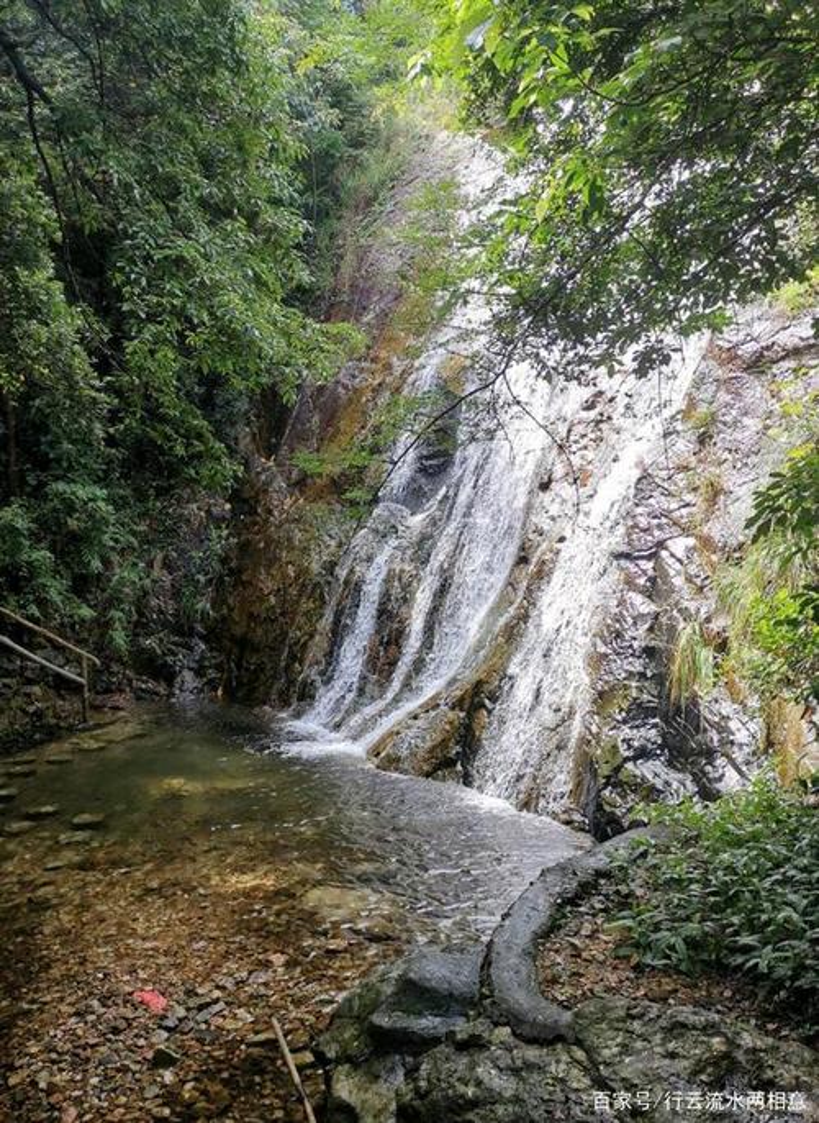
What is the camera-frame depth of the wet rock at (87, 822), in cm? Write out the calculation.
Edges: (70, 821), (104, 820)
Physical span across the view: about 28.6 cm
Apparent span = sqrt((104 - 70)^2 + (821 - 820)^2) = 34 px
Focal length: about 690 px
Depth = focal length * physical span / apparent span = 690 * 28.6 / 34 = 580.4 cm
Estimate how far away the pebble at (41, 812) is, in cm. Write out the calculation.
Edges: (24, 814), (58, 809)
Physical span across the view: about 29.7 cm
Apparent span = sqrt((58 - 24)^2 + (814 - 809)^2) = 34 px
Depth = focal length * physical span / apparent span = 690 * 29.7 / 34 = 602.7 cm
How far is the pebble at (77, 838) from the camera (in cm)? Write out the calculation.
Edges: (57, 840), (93, 835)
Physical span across the view: about 28.7 cm
Apparent span = sqrt((93 - 57)^2 + (840 - 835)^2) = 36 px
Depth = focal length * physical span / apparent span = 690 * 28.7 / 36 = 550.1 cm
